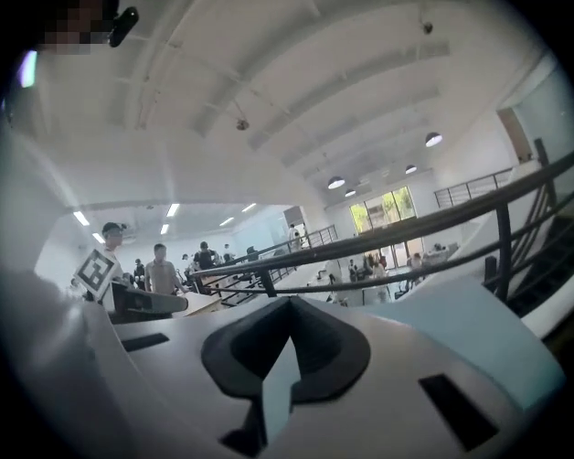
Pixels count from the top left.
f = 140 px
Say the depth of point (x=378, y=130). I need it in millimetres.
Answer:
3482
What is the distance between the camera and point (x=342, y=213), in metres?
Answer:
7.116
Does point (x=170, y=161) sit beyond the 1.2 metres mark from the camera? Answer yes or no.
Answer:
yes
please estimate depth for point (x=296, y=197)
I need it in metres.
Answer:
5.292
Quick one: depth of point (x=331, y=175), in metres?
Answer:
6.033
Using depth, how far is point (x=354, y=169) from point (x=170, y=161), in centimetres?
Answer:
672.9
